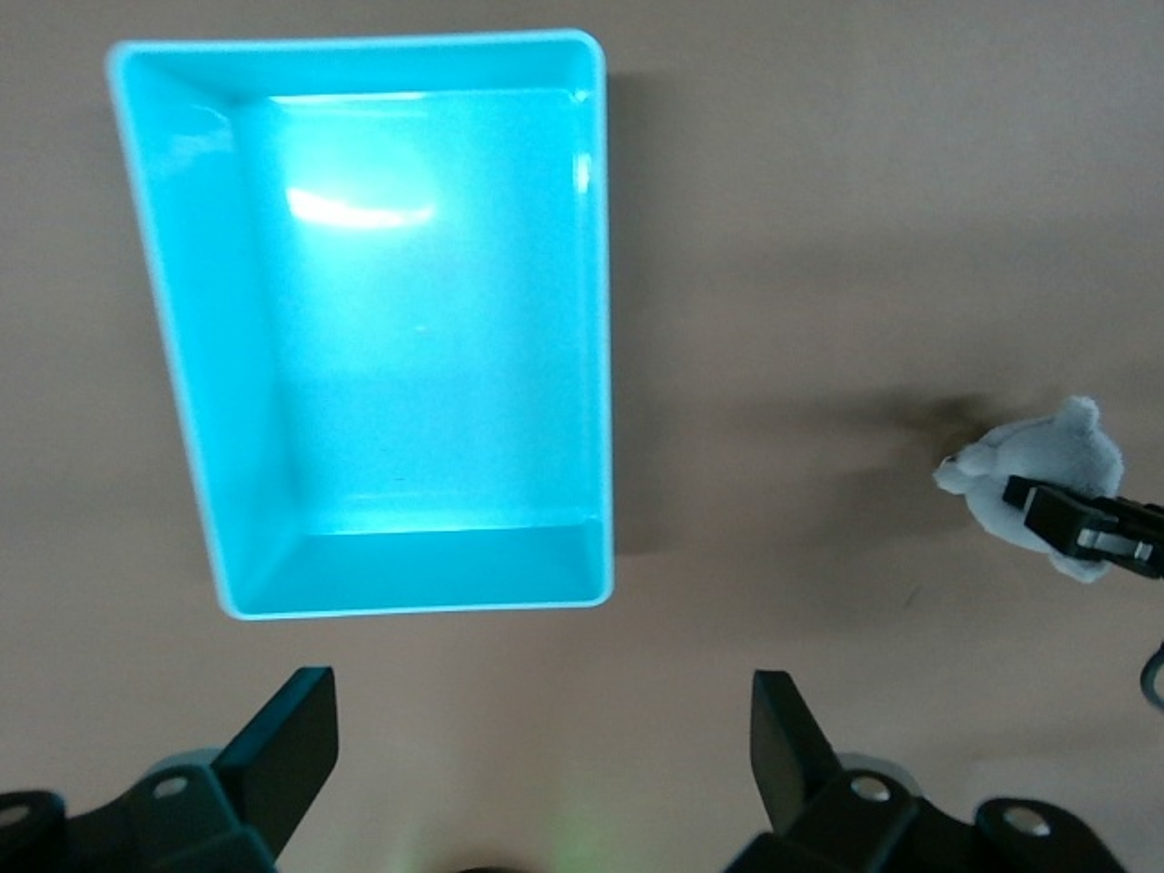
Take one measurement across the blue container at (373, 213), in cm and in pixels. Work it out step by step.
Actual size ~ 32.0 cm
Edge pixels: (356, 40), (372, 611)
Size in pixels = sqrt((372 - 356)**2 + (611 - 40)**2) = 571 px
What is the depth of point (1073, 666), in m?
0.596
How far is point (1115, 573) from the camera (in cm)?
56.9
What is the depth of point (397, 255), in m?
0.465
